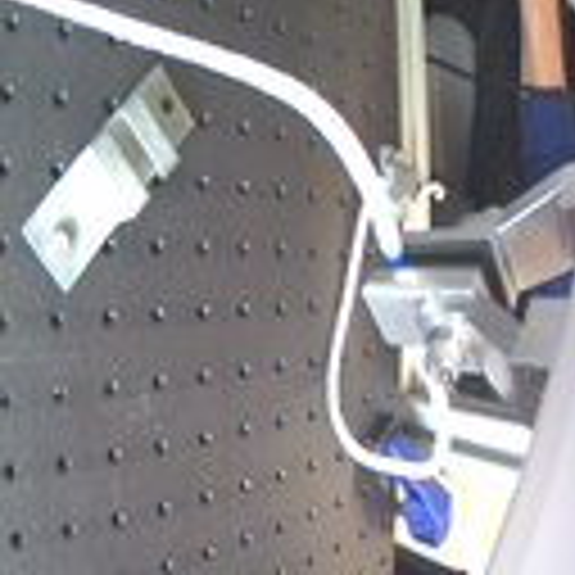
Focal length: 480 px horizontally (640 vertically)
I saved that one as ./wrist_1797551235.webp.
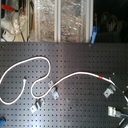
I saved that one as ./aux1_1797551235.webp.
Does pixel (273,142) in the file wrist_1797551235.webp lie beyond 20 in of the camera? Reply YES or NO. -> NO
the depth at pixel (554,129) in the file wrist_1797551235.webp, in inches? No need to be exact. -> about 27 in
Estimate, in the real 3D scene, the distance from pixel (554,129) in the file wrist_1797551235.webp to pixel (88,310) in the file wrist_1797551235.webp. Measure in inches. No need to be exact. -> about 29 in
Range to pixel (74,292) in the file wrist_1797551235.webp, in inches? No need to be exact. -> about 8 in
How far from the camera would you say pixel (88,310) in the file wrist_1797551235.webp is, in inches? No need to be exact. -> about 8 in
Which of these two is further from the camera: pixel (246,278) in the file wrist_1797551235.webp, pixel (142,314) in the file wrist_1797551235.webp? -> pixel (246,278) in the file wrist_1797551235.webp
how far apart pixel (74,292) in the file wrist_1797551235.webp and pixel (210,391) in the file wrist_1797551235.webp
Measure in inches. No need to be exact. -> about 3 in
